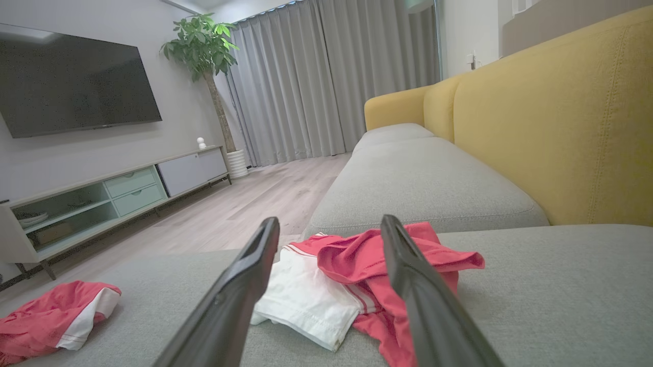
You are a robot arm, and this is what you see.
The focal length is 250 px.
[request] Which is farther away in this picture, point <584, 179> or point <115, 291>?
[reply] Point <584, 179>.
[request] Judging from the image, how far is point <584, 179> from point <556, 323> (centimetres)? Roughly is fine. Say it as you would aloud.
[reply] Thirty-nine centimetres.
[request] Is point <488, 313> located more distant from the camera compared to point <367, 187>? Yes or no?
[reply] No.
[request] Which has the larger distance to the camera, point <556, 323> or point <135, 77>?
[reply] Point <135, 77>.
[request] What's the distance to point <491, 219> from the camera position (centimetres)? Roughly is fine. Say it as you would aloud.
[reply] Fifty-two centimetres.
